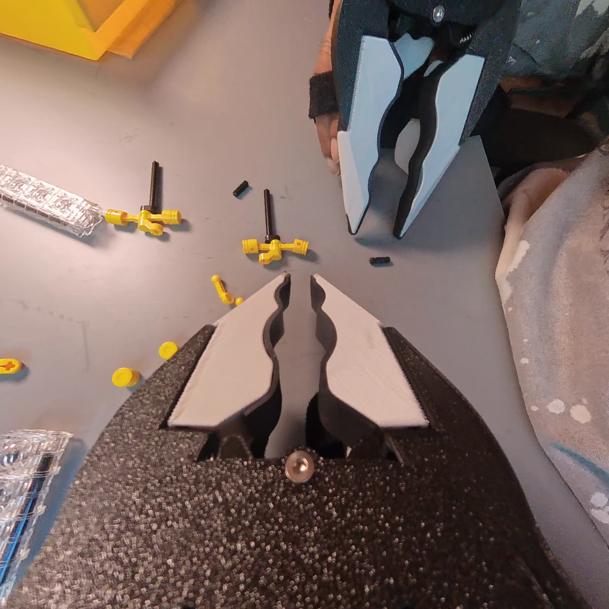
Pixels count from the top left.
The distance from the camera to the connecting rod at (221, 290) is 16.6 cm.
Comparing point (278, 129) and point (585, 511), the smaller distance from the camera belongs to point (585, 511).
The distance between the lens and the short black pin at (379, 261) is 18.9 cm.
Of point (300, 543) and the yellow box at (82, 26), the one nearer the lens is point (300, 543).
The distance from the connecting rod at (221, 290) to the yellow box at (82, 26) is 23.3 cm.
